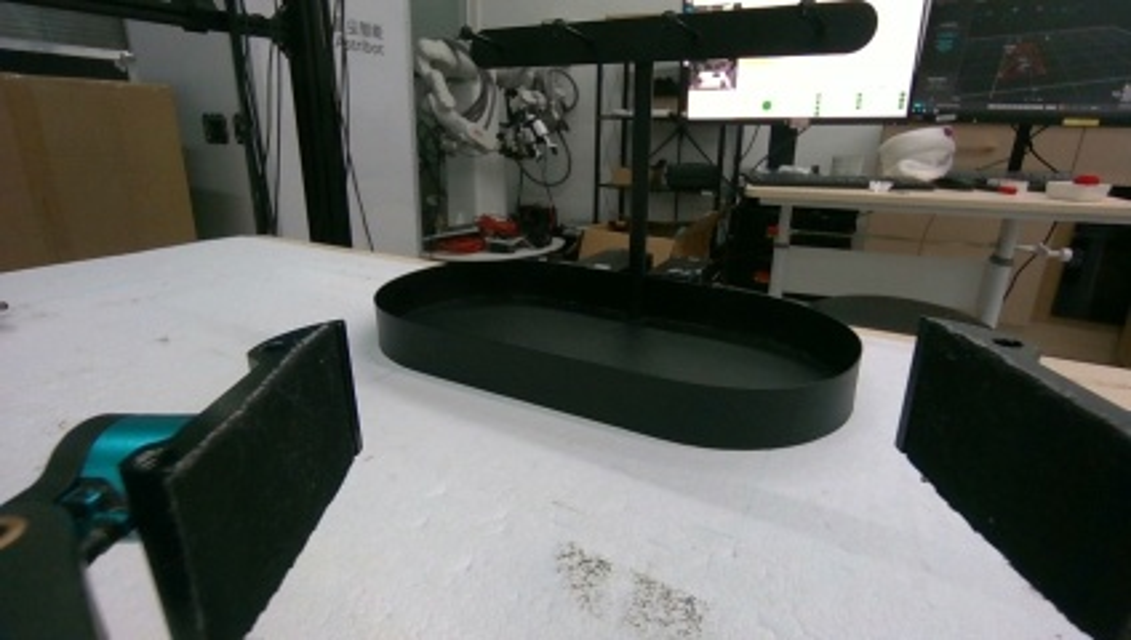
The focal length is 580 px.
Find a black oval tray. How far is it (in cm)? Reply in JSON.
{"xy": [614, 350], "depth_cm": 36.2}
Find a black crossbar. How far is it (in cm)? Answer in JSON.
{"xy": [668, 30], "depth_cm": 32.5}
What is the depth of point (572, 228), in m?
3.560
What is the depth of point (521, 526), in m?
0.204
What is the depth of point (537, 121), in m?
3.140
